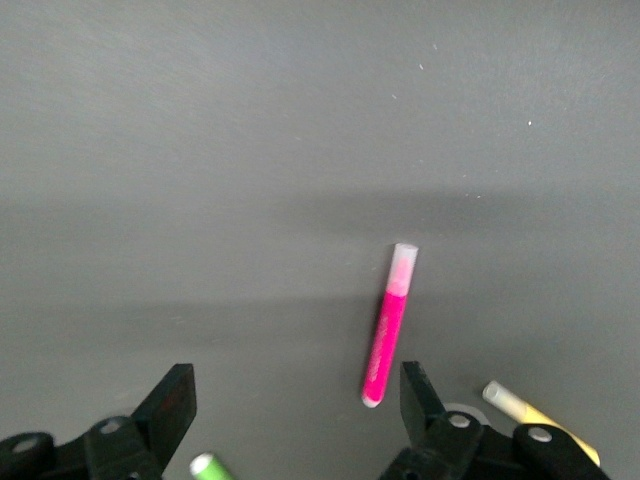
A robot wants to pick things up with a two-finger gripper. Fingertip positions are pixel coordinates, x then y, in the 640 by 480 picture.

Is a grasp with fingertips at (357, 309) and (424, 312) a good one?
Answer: Yes

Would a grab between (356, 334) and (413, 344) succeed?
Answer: Yes

